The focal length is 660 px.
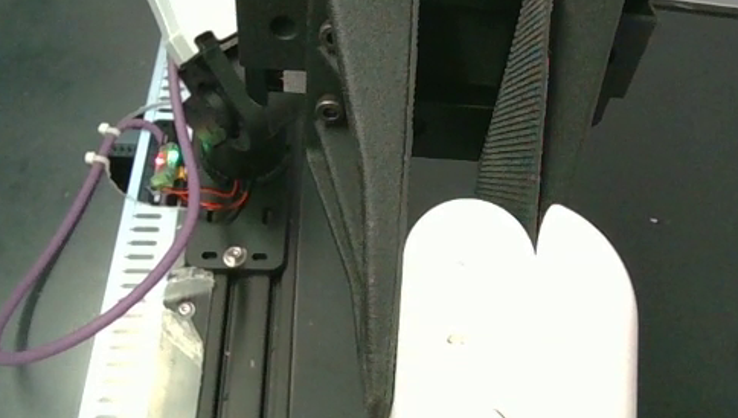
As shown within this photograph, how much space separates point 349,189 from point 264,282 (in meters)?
0.361

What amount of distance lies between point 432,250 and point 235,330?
14.91 inches

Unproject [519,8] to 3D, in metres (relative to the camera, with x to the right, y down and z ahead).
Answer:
(0.034, -0.046, 0.145)

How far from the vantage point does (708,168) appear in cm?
60.0

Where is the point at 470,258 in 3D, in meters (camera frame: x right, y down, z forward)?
(0.019, 0.009, 0.120)

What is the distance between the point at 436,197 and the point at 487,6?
41.1 cm

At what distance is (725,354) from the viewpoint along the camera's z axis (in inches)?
20.05

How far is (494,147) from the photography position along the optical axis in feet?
0.461

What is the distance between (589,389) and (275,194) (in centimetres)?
43.6

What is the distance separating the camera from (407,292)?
4.84 inches

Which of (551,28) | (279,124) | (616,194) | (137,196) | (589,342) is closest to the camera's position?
(589,342)

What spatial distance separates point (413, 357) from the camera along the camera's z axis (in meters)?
0.118

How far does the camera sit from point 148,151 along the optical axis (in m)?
0.540

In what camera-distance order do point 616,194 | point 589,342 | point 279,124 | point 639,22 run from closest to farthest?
1. point 589,342
2. point 639,22
3. point 279,124
4. point 616,194

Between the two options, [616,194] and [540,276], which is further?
[616,194]

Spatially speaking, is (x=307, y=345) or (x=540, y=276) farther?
(x=307, y=345)

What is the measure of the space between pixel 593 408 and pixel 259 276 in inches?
16.29

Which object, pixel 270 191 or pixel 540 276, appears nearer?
pixel 540 276

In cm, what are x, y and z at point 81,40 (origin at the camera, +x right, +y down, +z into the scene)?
(-24.3, -14.5, 58.5)

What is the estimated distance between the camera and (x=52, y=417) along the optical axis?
0.444 m

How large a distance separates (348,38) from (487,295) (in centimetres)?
5.5

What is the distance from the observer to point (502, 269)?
0.386 feet

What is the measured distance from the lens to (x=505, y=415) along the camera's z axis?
110 millimetres
